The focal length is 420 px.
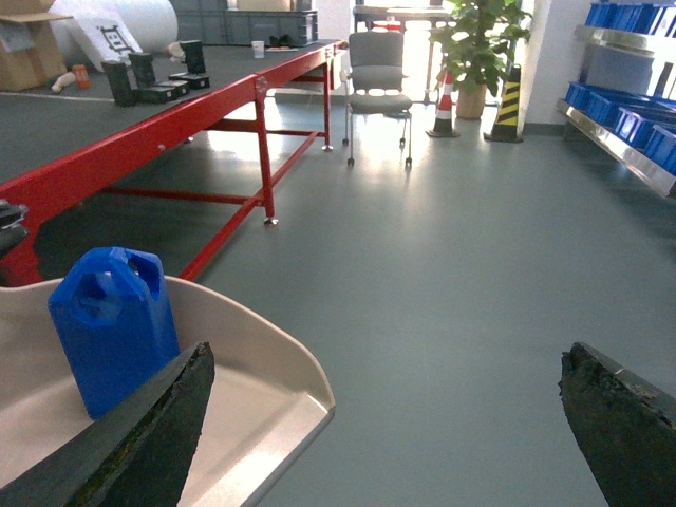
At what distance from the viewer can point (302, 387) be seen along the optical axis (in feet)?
0.815

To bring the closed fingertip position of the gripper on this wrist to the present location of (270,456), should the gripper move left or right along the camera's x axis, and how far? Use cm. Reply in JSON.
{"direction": "left", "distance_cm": 4.6}

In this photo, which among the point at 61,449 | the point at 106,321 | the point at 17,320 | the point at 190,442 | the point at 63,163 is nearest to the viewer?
the point at 61,449

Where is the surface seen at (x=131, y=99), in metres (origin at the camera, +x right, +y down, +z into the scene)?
(-0.731, -0.560, 1.426)

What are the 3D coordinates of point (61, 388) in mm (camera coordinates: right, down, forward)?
(-172, 76, 252)

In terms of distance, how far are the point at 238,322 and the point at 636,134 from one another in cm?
298.7

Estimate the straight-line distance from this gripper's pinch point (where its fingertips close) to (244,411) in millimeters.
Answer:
168

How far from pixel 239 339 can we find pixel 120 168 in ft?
3.547

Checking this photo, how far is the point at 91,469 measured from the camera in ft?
0.202

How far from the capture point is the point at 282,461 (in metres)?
0.211

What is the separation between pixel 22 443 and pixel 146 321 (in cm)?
9.9

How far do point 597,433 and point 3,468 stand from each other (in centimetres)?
26.4

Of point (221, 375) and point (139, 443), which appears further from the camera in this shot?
point (221, 375)

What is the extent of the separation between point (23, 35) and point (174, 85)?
2.208 feet

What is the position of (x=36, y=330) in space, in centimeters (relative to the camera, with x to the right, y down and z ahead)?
(-18.1, 3.9, 24.5)

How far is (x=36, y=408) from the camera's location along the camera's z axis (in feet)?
0.787

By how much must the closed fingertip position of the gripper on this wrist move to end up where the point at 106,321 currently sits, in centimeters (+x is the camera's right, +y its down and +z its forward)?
(-12.7, 0.6, 10.6)

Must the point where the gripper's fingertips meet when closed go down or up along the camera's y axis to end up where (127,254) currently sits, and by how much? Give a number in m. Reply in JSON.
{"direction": "up", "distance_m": 0.028}

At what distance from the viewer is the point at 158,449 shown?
0.246ft

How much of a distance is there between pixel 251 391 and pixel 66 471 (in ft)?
0.653

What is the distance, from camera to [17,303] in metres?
0.237

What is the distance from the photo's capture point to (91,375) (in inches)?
8.67

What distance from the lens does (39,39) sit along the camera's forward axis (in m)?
1.688

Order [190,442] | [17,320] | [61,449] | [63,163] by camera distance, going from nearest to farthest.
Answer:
[61,449] → [190,442] → [17,320] → [63,163]

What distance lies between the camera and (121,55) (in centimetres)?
206.4

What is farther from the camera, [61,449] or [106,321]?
[106,321]

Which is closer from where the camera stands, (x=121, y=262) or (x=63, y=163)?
(x=121, y=262)
